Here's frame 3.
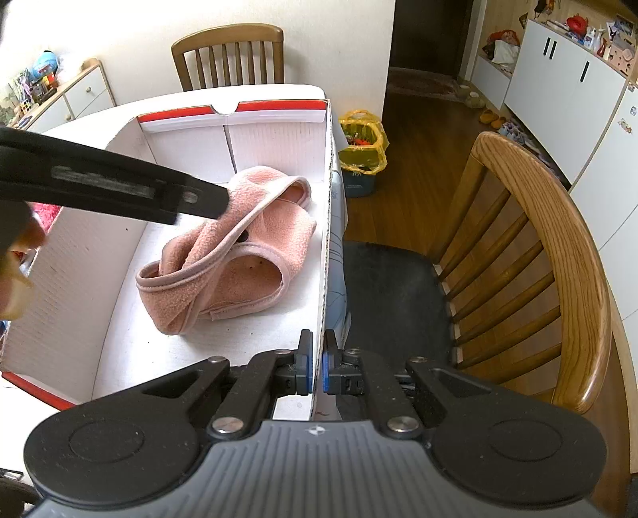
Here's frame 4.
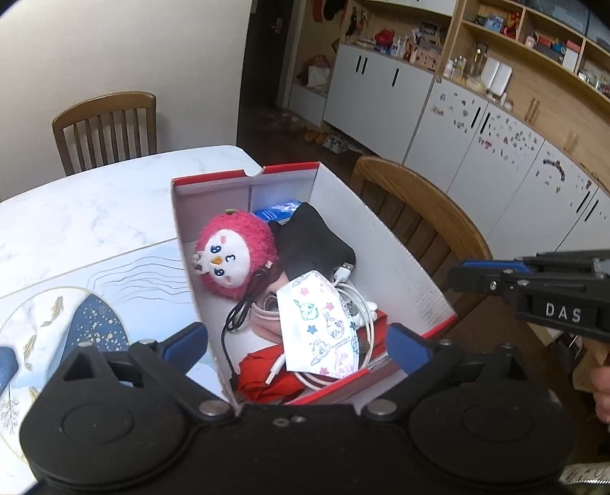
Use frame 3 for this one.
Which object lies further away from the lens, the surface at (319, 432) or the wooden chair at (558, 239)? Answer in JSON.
{"estimate": "wooden chair at (558, 239)"}
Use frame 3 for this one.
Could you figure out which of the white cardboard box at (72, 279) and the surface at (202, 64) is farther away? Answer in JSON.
{"estimate": "surface at (202, 64)"}
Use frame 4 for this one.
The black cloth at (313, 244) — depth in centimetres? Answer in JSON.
{"estimate_cm": 29.9}
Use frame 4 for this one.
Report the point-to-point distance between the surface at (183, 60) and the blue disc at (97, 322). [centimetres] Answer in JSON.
{"estimate_cm": 109.0}
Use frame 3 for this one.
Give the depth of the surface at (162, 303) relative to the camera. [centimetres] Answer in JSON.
{"estimate_cm": 17.0}
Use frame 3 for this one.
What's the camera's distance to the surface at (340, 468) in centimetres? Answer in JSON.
{"estimate_cm": 4.5}
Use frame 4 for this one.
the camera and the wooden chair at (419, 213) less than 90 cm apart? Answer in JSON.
{"estimate": true}
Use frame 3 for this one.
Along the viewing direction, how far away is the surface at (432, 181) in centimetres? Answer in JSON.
{"estimate_cm": 138.9}
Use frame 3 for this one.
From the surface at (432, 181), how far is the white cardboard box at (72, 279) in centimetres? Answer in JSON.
{"estimate_cm": 152.1}
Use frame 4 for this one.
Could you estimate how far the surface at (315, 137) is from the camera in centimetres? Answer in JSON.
{"estimate_cm": 237.0}
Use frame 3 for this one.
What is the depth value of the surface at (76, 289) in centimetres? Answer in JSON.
{"estimate_cm": 16.3}
